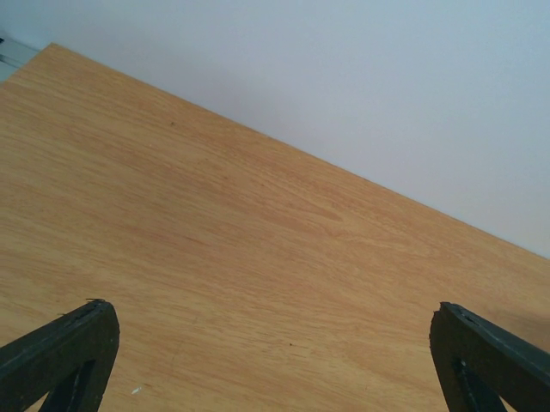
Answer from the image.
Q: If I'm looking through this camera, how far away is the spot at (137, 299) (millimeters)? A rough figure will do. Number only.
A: 221
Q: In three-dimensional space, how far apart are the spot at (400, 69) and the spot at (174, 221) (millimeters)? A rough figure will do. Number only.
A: 217
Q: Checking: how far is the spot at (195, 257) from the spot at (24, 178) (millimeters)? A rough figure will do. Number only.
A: 132
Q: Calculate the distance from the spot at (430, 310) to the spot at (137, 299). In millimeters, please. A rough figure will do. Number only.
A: 251
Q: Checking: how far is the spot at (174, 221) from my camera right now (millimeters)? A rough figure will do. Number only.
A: 260
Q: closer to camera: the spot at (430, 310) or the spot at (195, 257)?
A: spot at (195, 257)
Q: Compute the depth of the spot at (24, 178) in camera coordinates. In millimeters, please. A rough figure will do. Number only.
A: 235
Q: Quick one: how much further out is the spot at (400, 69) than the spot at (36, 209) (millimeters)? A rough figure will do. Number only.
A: 43
